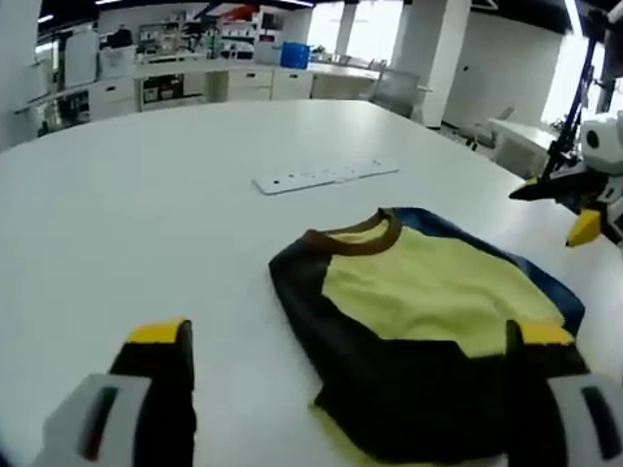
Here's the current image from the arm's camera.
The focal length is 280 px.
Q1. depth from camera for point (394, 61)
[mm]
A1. The depth is 3899 mm.

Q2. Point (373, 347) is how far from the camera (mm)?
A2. Roughly 204 mm from the viewpoint.

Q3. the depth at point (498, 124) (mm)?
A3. The depth is 1744 mm.

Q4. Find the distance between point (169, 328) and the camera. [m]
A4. 0.094 m, roughly.

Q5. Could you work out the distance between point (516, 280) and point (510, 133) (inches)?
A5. ~82.6 in

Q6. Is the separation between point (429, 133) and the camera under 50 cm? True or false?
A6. False

